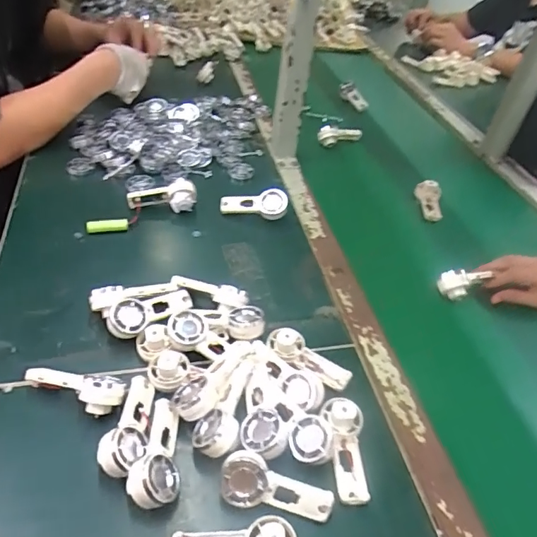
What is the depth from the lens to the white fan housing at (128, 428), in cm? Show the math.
Edge pixels: (152, 386), (107, 475)
Physical size parallel to the image plane ≈ 8.9 cm
Size in pixels = √((152 - 107)² + (475 - 386)²) = 100 px
Focal length ≈ 470 px
Distance from the camera = focal length × physical size / size in pixels = 470 × 8.9 / 100 = 41.8 cm
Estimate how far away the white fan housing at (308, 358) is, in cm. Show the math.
Edge pixels: (271, 331), (346, 387)
Physical size parallel to the image plane ≈ 9.8 cm
Size in pixels = √((346 - 271)² + (387 - 331)²) = 94 px
Distance from the camera = focal length × physical size / size in pixels = 470 × 9.8 / 94 = 49.0 cm
